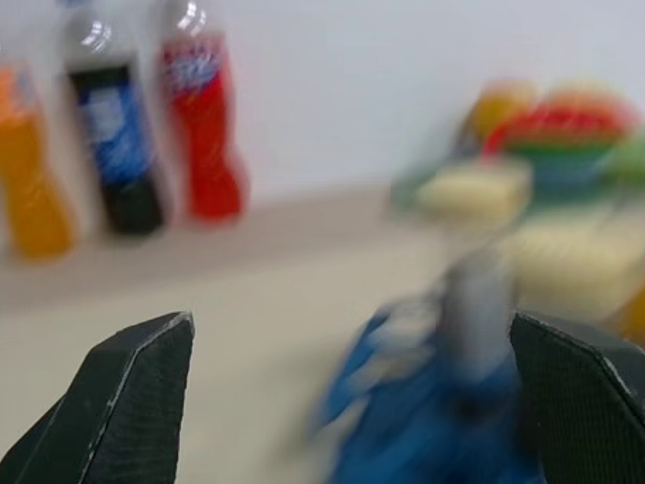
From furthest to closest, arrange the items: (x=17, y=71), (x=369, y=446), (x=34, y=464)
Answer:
(x=17, y=71)
(x=369, y=446)
(x=34, y=464)

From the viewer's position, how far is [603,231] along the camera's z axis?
218 millimetres

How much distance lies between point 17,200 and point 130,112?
0.444ft

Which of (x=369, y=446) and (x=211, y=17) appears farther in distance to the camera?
(x=211, y=17)

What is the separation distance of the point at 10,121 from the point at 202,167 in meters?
0.18

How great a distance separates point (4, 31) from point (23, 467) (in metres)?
0.56

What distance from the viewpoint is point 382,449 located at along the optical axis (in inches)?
7.25

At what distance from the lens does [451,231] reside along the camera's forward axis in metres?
0.20

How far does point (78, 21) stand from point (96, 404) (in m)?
0.53

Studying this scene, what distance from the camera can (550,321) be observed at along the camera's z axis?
9.4 centimetres

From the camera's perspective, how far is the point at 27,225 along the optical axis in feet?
1.73

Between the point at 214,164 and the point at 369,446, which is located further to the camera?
the point at 214,164

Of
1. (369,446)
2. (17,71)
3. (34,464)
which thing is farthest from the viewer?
(17,71)

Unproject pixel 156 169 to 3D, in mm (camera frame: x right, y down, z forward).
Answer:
(-169, -74, 571)

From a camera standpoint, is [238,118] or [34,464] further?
[238,118]

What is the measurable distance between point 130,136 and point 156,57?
0.257ft

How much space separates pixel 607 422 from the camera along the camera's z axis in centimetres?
7.1

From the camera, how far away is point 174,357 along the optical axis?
3.59 inches

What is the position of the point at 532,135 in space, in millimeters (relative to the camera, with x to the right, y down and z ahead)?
(206, -104, 566)

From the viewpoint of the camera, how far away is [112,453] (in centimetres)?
6.3

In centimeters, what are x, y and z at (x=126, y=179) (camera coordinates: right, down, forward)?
(-18.9, -6.0, 53.8)

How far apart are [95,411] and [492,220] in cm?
15.8

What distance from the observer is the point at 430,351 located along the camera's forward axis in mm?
224
